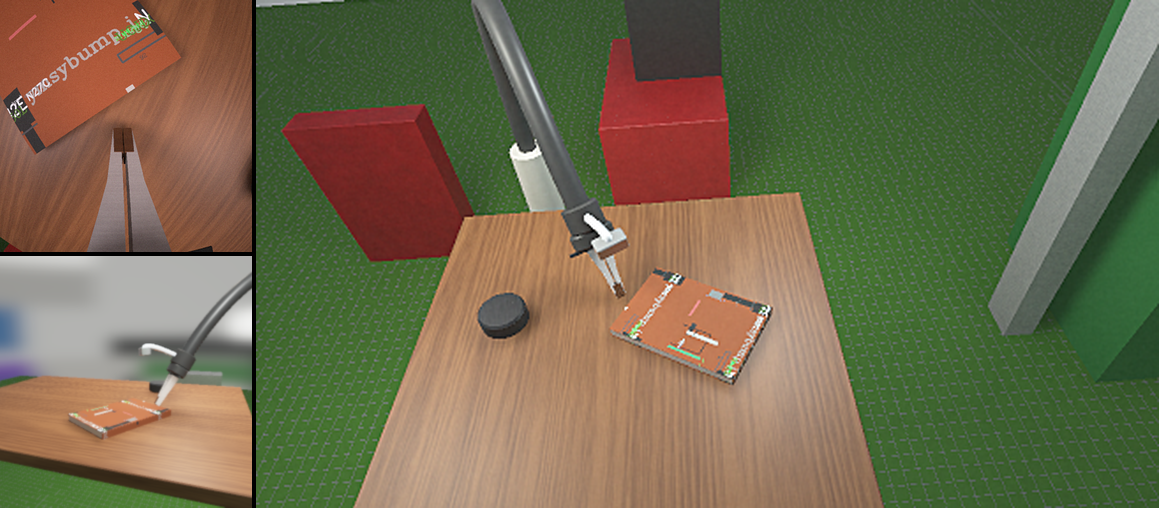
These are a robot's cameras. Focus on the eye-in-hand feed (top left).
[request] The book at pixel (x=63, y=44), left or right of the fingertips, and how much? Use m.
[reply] 0.053 to the left
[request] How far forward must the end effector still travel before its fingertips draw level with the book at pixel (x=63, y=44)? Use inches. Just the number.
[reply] 1.5
